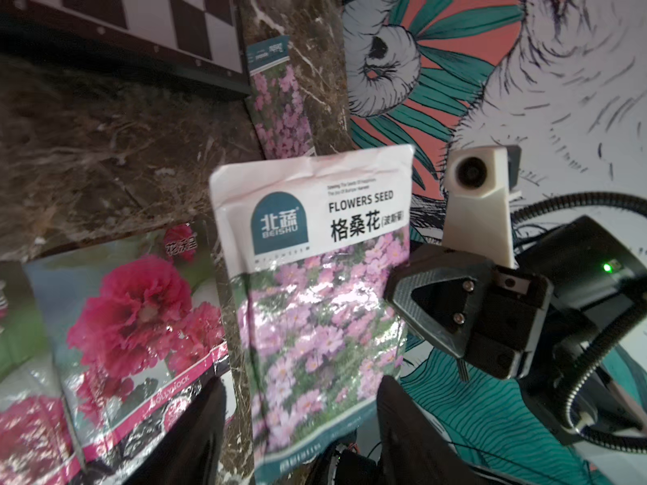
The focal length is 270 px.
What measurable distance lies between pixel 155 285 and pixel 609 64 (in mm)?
664

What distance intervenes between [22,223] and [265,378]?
0.141m

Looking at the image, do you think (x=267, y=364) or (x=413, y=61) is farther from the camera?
(x=413, y=61)

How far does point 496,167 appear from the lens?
17.7 cm

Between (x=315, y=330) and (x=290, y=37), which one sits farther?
(x=290, y=37)

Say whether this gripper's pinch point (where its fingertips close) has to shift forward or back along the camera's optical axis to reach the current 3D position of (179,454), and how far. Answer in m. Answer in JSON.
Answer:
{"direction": "back", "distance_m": 0.035}

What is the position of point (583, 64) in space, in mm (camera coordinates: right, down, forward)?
(399, -258, 453)

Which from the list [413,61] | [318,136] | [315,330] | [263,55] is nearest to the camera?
[315,330]

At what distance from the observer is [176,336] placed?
0.649 feet

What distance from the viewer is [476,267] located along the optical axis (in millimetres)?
168

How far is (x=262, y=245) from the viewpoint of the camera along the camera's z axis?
9.9 cm

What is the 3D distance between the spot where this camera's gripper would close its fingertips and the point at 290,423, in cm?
5.1

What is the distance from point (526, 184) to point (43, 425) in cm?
66.0

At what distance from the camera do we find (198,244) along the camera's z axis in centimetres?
21.6

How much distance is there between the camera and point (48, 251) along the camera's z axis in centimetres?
13.2

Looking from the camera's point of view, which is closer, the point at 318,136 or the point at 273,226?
the point at 273,226

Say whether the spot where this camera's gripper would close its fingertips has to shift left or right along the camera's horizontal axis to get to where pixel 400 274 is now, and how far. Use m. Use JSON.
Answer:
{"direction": "right", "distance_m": 0.049}

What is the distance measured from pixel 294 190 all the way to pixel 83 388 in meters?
0.163

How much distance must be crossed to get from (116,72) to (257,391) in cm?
19.0

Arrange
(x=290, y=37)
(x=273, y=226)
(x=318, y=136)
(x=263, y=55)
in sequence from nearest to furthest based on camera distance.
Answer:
(x=273, y=226), (x=263, y=55), (x=290, y=37), (x=318, y=136)

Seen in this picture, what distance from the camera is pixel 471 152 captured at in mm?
189

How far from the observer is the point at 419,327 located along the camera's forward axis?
0.160 meters

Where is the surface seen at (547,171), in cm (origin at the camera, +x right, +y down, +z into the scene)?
(38.0, -11.4, 50.0)

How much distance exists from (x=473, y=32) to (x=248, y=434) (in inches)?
26.27

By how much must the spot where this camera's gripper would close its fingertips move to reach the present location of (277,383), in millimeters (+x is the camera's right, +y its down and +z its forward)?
(-12, 11, 25)

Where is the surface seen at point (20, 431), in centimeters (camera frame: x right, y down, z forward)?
(-14.8, 8.6, 12.1)

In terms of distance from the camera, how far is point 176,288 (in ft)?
0.647
